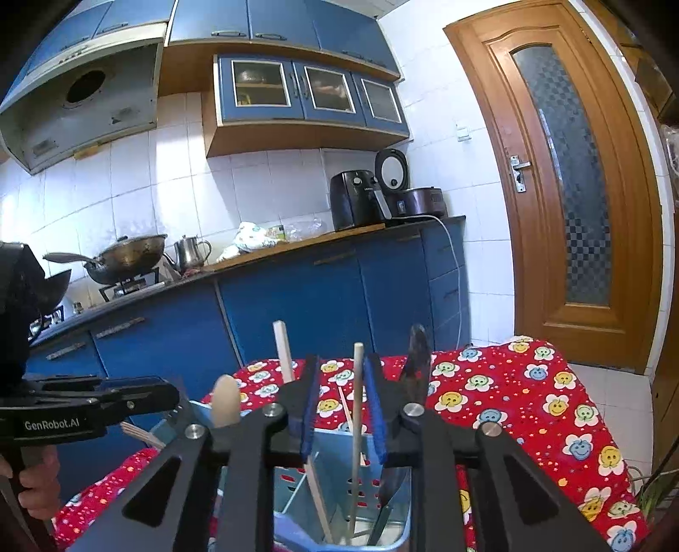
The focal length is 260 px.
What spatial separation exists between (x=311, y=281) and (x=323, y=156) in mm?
921

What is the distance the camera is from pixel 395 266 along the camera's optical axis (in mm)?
989

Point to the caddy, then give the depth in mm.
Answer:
[365,501], 155 mm

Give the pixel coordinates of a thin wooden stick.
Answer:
[357, 425]

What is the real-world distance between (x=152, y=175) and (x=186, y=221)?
28.9 cm

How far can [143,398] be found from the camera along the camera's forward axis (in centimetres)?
11.5

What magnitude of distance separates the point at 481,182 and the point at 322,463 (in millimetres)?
1396

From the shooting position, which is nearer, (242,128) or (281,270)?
(281,270)

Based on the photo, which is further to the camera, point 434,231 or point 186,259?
point 434,231

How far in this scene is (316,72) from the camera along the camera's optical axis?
91.7 centimetres

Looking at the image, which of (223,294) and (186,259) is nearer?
(223,294)

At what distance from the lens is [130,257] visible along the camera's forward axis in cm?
58.1

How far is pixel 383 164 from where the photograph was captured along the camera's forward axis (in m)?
1.323

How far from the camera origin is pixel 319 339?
31.74 inches

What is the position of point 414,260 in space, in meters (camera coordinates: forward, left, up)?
(1.053, -0.309, 0.145)

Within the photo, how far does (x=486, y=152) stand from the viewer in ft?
3.339

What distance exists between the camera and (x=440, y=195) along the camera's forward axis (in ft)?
4.056

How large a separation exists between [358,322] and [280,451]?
0.841 meters

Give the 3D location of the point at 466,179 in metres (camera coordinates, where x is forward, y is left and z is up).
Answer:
(1.172, -0.671, 0.614)
